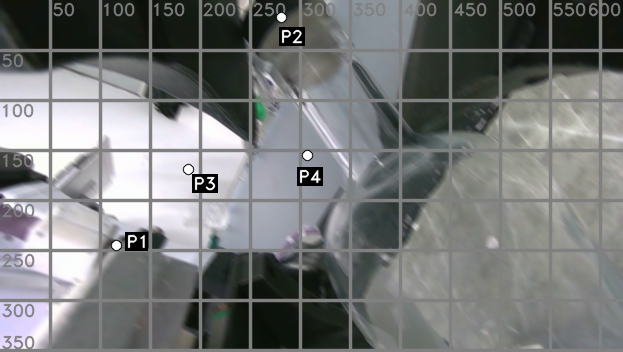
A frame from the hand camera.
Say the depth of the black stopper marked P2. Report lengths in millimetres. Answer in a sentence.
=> The camera is 103 millimetres from the black stopper marked P2.
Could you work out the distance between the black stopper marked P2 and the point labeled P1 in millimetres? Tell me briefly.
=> approx 83 millimetres
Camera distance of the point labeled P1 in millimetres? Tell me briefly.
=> Looks like 82 millimetres.
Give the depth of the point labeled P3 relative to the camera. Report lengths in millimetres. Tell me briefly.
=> It's 1598 millimetres away.
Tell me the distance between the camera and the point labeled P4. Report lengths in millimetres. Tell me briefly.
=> Roughly 526 millimetres.
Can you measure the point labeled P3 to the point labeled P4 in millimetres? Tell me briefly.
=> Approximately 1237 millimetres.
